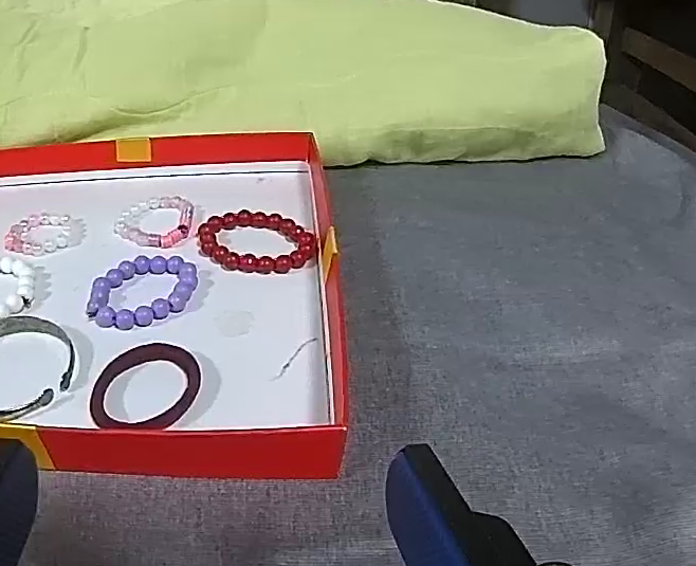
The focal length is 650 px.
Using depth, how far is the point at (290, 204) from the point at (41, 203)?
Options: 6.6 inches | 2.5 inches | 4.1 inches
6.6 inches
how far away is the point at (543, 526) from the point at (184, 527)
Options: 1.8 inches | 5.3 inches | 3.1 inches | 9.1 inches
5.3 inches
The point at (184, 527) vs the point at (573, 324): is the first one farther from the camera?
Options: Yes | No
No
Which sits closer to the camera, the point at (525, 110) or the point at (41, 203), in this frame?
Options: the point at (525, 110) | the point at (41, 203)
the point at (41, 203)
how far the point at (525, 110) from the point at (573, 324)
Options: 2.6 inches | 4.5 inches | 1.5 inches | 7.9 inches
7.9 inches
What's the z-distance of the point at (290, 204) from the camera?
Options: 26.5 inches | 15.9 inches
15.9 inches
